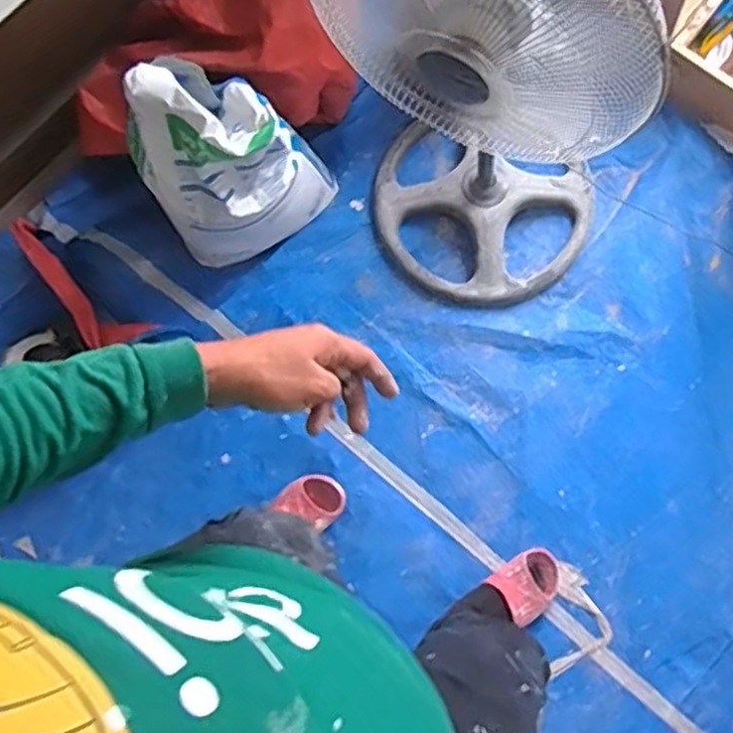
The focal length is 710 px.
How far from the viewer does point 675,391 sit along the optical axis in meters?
1.43

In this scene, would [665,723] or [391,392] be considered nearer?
[391,392]

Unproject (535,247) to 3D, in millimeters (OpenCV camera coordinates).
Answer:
(377, -265, 1518)

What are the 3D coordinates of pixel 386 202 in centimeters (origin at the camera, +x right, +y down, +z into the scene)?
(5.0, -37.1, 156.8)

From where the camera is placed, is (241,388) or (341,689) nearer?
(341,689)

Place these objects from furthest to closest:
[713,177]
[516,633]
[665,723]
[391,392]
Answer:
[713,177] → [665,723] → [516,633] → [391,392]

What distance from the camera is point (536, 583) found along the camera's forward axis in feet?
4.48

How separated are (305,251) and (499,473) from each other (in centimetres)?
64.9

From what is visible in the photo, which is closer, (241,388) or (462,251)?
(241,388)

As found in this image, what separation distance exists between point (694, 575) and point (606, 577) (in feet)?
0.59

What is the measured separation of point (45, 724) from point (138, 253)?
151.1 centimetres

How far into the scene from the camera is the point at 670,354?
1438 millimetres

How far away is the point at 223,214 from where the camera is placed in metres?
1.34

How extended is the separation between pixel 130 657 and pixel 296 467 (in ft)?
4.14

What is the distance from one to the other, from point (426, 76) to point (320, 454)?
851 mm

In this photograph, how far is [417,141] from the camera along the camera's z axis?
1587 mm

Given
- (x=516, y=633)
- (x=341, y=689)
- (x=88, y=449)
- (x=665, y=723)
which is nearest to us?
(x=341, y=689)

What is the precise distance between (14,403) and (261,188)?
949 millimetres

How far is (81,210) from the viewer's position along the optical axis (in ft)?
5.19

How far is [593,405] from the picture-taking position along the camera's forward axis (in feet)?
4.76

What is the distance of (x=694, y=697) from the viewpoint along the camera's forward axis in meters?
1.32

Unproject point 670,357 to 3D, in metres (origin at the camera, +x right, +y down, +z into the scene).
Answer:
(0.649, -0.022, 1.436)

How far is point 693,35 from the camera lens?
1.45 m
